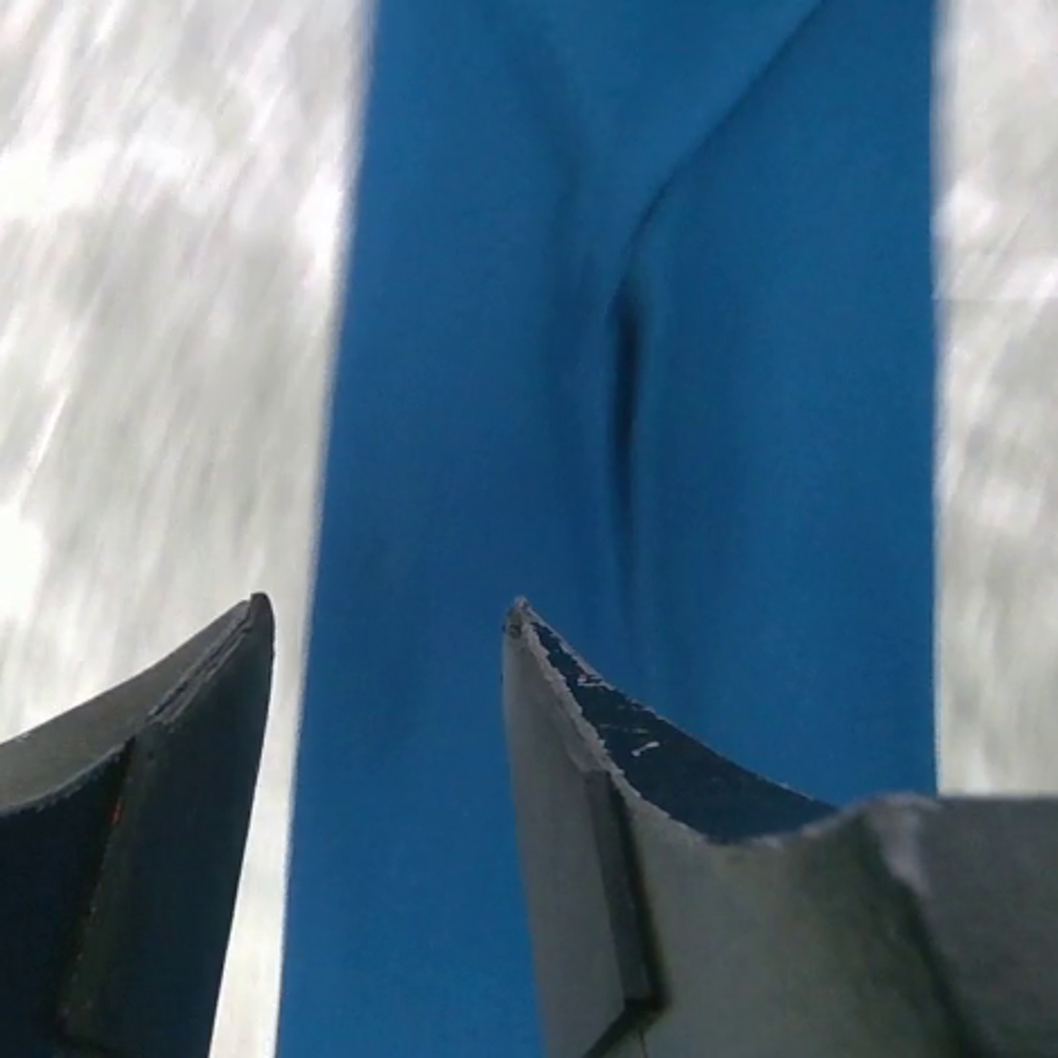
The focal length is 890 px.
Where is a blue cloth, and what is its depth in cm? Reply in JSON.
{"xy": [637, 380], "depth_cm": 28.7}
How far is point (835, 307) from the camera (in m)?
0.285
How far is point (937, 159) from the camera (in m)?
0.293
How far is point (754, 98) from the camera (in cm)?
29.1
